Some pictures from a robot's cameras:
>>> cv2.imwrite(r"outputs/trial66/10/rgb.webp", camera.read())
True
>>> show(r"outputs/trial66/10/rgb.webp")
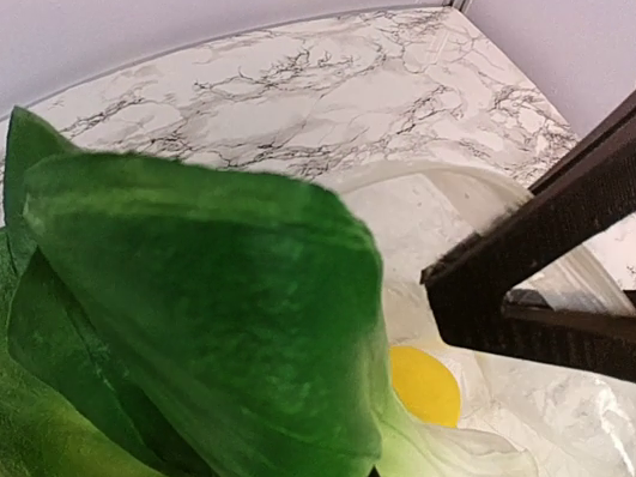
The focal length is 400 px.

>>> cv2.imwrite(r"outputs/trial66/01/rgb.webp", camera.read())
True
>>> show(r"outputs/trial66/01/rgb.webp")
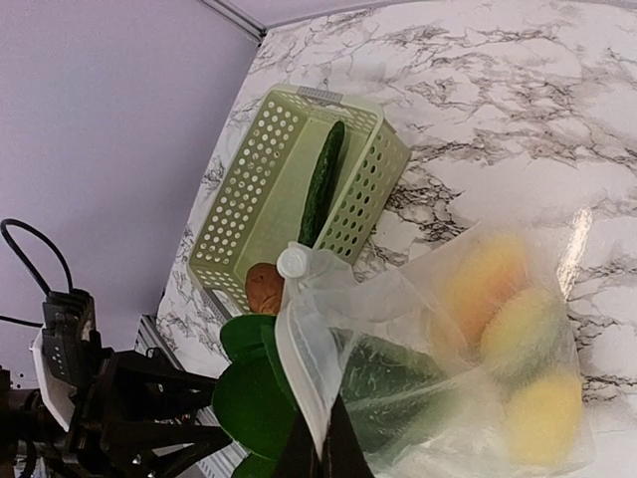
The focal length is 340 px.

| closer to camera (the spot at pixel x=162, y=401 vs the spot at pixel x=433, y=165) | The spot at pixel x=162, y=401 |
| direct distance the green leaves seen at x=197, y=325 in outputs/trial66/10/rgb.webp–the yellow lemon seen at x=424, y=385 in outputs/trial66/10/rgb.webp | 23 centimetres |
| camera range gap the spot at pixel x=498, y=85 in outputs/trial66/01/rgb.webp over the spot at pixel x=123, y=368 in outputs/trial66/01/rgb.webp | 11 centimetres |
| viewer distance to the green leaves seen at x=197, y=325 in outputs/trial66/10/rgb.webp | 7 centimetres |
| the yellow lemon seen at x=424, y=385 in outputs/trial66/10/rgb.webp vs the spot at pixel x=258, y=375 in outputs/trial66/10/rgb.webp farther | The yellow lemon seen at x=424, y=385 in outputs/trial66/10/rgb.webp |
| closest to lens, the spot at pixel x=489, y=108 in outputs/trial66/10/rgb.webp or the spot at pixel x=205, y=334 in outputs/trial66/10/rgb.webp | The spot at pixel x=205, y=334 in outputs/trial66/10/rgb.webp |
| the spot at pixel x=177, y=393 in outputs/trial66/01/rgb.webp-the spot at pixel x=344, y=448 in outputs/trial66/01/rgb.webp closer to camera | The spot at pixel x=344, y=448 in outputs/trial66/01/rgb.webp |
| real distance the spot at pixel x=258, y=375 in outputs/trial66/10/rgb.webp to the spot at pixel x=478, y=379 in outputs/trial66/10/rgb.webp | 30 centimetres |
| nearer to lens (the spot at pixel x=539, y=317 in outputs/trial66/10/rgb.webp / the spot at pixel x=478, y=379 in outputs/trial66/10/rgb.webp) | The spot at pixel x=539, y=317 in outputs/trial66/10/rgb.webp |
